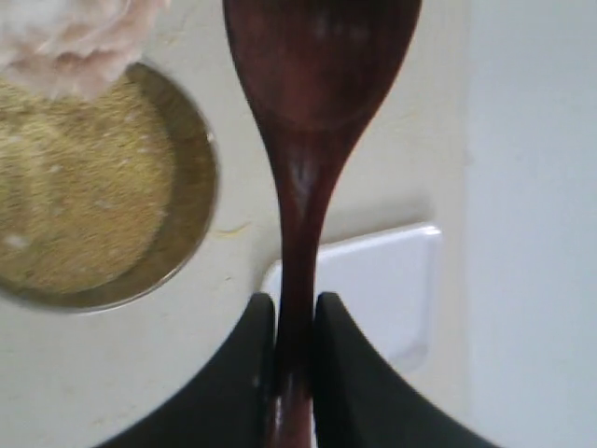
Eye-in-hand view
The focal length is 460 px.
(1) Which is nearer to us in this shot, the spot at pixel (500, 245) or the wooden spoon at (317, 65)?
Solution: wooden spoon at (317, 65)
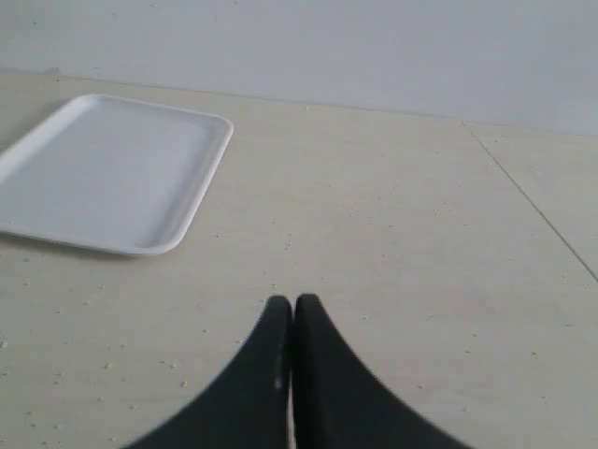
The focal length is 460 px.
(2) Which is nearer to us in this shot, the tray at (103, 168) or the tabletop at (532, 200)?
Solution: tray
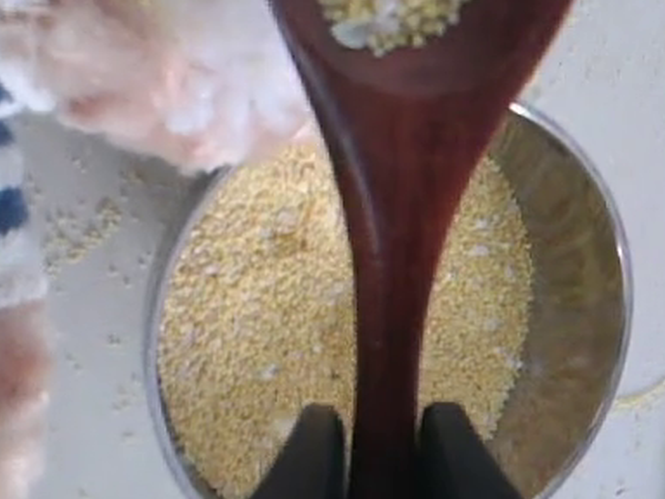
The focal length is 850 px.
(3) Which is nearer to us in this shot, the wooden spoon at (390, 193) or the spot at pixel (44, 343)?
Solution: wooden spoon at (390, 193)
